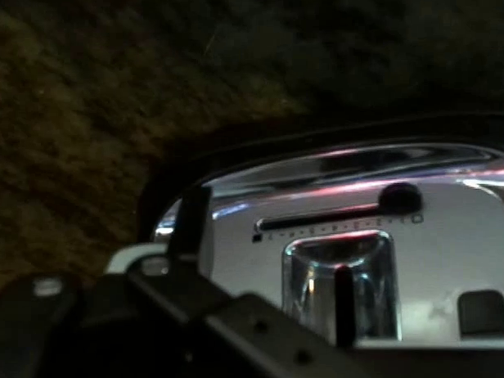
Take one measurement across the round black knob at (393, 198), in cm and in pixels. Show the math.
Actual span ≈ 1.3 cm
Endpoints: (378, 198), (420, 198)
Span in the image = 420 - 378 = 42 px
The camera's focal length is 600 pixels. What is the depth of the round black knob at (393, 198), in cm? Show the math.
Distance from the camera = focal length × actual span / span in the image = 600 × 1.3 / 42 = 18.6 cm
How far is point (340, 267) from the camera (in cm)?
18.9
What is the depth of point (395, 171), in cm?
19.8
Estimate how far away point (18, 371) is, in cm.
8.8
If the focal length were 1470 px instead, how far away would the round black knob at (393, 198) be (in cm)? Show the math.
Distance from the camera = focal length × actual span / span in the image = 1470 × 1.3 / 42 = 45.5 cm
